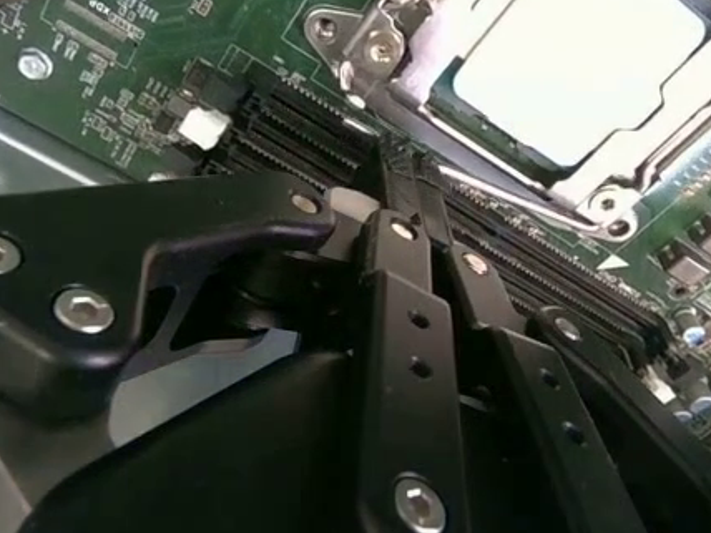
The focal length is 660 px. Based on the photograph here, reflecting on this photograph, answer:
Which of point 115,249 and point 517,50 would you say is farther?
point 517,50

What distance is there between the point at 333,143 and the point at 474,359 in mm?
76

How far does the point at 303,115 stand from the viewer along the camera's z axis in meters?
0.155

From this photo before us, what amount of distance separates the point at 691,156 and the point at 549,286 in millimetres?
50

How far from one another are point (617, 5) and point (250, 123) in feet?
0.273

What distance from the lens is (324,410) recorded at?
0.260 ft

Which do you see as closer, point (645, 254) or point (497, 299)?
point (497, 299)

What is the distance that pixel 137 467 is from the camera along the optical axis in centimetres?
6.2

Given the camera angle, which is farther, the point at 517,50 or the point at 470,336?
the point at 517,50

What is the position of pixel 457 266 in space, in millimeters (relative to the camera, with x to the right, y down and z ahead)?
(19, 0, 122)

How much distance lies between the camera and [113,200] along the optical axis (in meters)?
0.088

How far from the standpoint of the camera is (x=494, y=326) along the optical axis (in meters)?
0.109

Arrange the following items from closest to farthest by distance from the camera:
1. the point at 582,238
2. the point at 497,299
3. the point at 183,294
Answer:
1. the point at 183,294
2. the point at 497,299
3. the point at 582,238

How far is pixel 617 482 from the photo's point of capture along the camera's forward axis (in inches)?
3.17

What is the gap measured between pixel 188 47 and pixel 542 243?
4.13 inches

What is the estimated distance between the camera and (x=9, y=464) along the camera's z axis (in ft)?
0.209

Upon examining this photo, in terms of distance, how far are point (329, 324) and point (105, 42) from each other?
9.1cm

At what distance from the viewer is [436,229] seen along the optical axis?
0.131 m

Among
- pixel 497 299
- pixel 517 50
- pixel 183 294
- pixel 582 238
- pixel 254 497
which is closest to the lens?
pixel 254 497

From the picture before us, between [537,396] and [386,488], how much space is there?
0.033 metres

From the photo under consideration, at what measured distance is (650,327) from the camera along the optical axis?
19.2 centimetres

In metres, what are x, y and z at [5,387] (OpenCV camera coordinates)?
(-0.036, 0.012, 0.068)

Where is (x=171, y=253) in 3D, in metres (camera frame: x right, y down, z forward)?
(-0.024, -0.002, 0.086)
